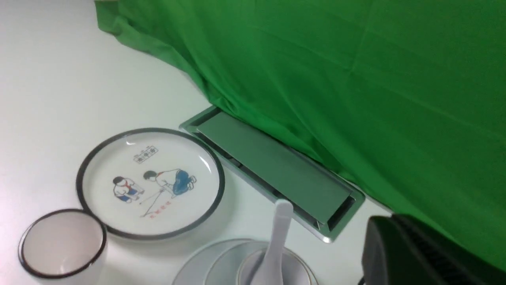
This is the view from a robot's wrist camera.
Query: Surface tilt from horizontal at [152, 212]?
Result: 2 degrees.
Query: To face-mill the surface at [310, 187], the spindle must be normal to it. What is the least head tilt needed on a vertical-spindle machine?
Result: 1 degree.
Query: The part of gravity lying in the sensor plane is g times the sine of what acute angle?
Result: 44 degrees.
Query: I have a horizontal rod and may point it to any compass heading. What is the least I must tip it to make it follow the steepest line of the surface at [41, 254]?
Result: 75 degrees.
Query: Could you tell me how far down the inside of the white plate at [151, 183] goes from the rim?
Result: 1.8 centimeters.
